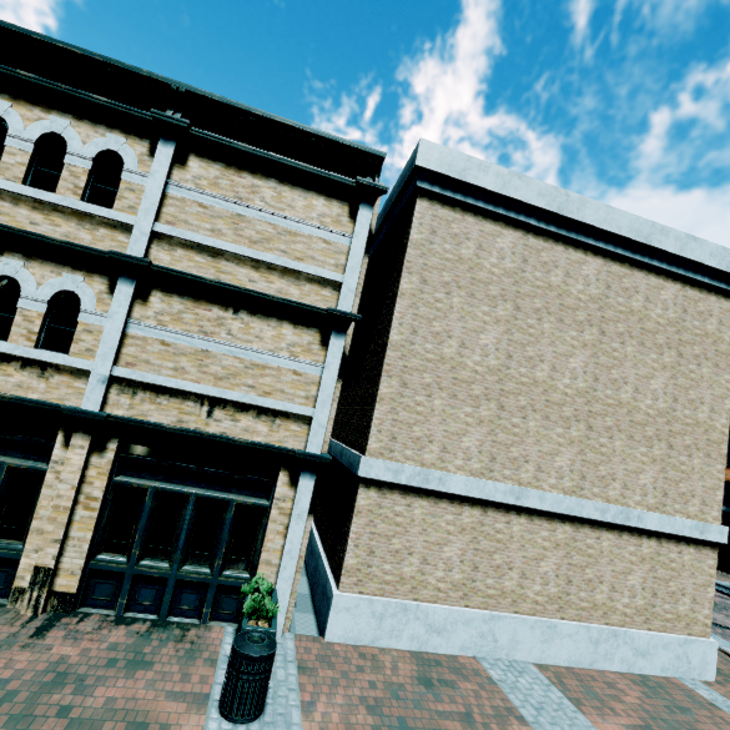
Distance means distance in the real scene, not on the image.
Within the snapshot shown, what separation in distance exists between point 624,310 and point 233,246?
9.20 meters

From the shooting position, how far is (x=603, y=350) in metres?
9.66

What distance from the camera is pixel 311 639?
7.43m

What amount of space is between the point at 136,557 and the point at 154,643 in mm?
1457

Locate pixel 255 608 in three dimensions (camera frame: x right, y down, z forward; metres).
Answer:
(-1.71, 3.79, 6.11)

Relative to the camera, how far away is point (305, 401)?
311 inches

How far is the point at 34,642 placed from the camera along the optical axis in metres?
5.79

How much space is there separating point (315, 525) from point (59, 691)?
741cm

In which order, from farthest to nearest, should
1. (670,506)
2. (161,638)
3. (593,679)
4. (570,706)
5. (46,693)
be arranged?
1. (670,506)
2. (593,679)
3. (570,706)
4. (161,638)
5. (46,693)

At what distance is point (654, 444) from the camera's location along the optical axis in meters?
9.72

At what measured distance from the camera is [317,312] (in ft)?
26.2

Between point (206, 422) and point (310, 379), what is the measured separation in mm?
2106

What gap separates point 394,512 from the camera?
320 inches

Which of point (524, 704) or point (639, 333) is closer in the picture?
point (524, 704)

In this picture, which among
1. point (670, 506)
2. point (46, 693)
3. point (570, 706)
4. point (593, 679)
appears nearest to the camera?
point (46, 693)

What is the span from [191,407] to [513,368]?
6.84 meters

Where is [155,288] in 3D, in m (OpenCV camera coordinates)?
(-3.96, -1.43, 7.49)

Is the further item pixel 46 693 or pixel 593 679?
pixel 593 679

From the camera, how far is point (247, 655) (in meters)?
5.14

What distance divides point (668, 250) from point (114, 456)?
13.1 m

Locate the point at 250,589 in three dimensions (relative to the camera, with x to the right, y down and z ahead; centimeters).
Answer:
(-196, 383, 669)

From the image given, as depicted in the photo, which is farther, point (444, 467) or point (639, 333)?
point (639, 333)

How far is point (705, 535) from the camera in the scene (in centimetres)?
967
